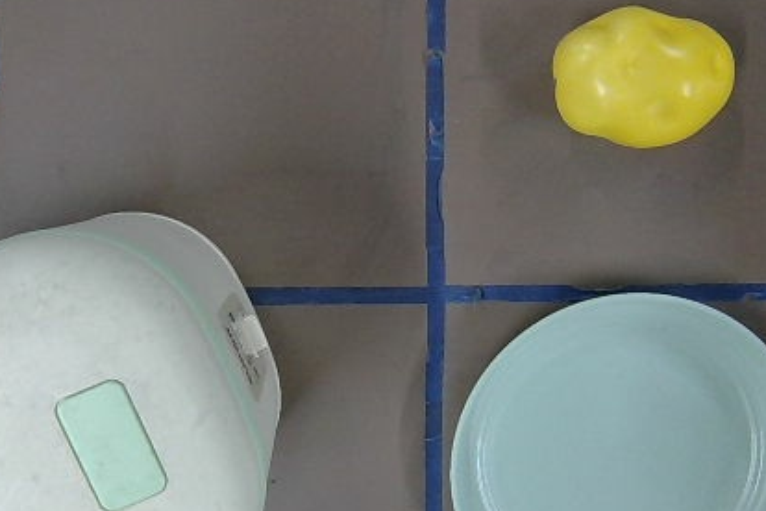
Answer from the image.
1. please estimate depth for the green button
Depth: 30.3cm.
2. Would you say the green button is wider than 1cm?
yes
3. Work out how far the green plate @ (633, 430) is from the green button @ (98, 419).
About 31.9cm, straight-line.
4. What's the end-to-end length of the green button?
around 4.4cm
